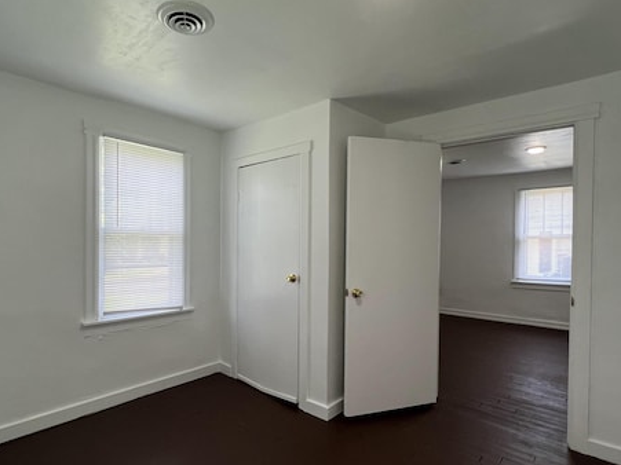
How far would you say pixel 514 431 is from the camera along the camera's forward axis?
264 cm

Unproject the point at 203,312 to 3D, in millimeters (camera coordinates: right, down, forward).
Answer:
(-1071, 795, 3261)

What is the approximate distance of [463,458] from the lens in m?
2.24

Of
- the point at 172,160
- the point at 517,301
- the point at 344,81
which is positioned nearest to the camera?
the point at 344,81

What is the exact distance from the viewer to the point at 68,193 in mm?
2331

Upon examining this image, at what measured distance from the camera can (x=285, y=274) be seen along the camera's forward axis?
2.95m

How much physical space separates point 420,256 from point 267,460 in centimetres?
185

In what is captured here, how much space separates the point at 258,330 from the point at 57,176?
79.5 inches

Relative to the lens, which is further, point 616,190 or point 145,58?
point 616,190

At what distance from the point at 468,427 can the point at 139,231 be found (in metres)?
2.93

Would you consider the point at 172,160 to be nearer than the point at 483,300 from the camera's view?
Yes

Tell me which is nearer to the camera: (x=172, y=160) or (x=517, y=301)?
(x=172, y=160)

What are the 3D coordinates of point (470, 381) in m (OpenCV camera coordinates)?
(1.49, 1.46, 3.56)

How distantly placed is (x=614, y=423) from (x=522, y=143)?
299 cm

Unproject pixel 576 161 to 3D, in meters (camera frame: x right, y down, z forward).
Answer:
(1.70, -0.45, 2.64)

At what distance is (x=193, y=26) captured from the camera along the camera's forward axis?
1.75 metres

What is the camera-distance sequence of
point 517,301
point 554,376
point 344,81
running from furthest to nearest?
point 517,301
point 554,376
point 344,81

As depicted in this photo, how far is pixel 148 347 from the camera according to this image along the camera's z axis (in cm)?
278

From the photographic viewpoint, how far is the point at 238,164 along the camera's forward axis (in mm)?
3300

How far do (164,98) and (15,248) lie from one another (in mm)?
1490

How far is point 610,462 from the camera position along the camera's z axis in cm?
235

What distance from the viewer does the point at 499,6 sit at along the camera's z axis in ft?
5.92

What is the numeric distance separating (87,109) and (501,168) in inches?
222
